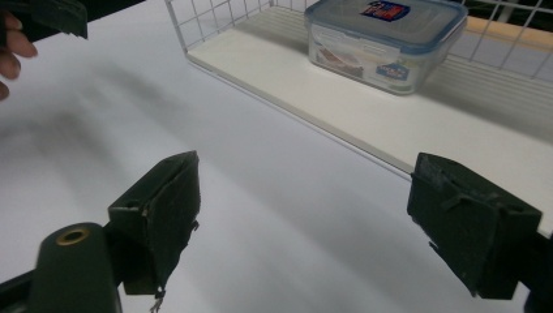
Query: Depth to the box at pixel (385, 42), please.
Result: About 22.2 cm.
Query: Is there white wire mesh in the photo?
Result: Yes, white wire mesh runs along the edge of the white board near the top.
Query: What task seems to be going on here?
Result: It isn't clear, but the open gripper is over a mostly empty white surface, perhaps about to pick something up or having just let go.
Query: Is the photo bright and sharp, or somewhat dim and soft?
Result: It is somewhat dim and soft, with muted colours.
